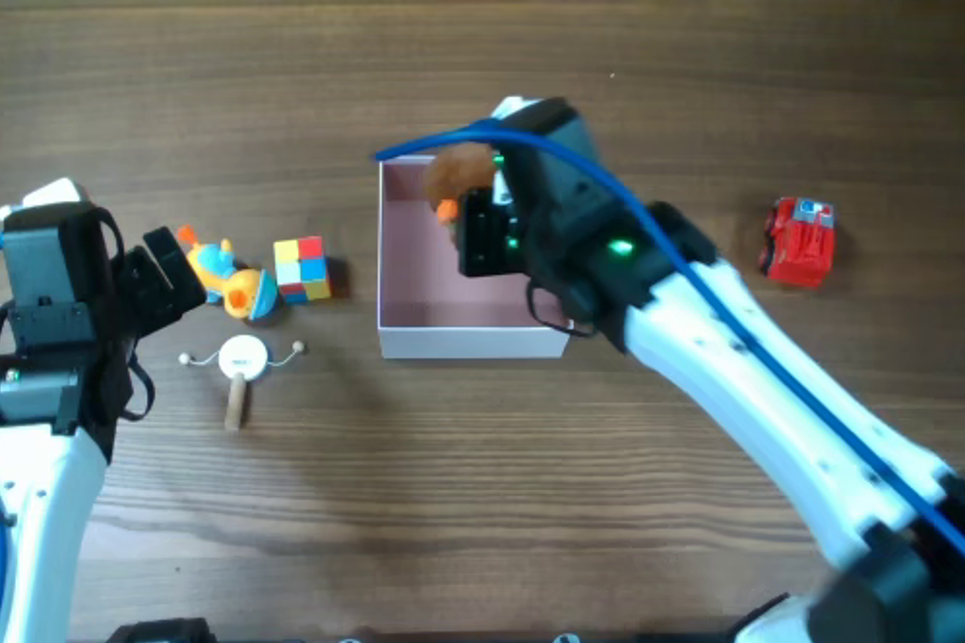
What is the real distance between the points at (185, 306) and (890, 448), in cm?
51.8
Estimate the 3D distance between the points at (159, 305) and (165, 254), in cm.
4.3
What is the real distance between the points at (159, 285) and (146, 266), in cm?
1.8
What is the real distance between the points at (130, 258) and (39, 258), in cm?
13.4
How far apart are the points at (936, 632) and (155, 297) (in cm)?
55.7
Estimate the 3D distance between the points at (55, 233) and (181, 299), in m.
0.181
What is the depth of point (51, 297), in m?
0.551
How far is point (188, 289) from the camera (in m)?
0.712
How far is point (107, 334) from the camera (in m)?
0.587
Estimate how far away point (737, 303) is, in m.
0.491
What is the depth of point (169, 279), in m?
0.706
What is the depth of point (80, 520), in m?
0.506
